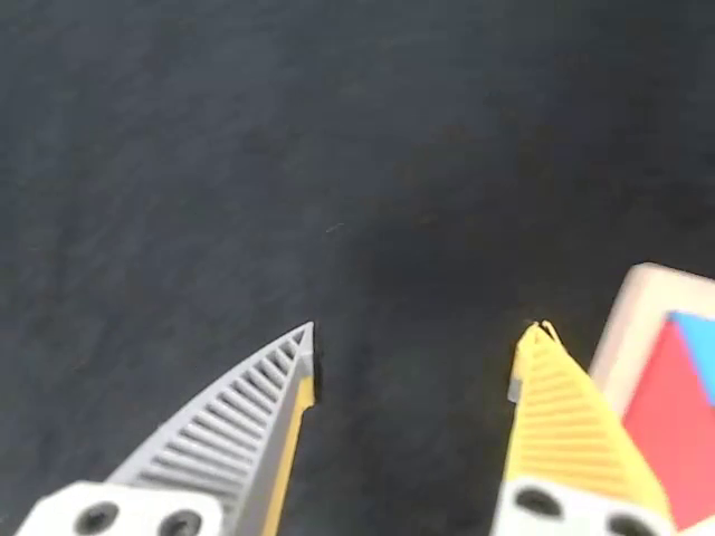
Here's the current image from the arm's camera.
delta depth the spot at (29, 498) vs the spot at (515, 97)? A rough figure will do. 21 millimetres
depth of the spot at (428, 348)
A rough figure will do. 147 millimetres
Measure how far the spot at (428, 348) and the spot at (541, 258) are from each other. A rough figure will do. 41 millimetres
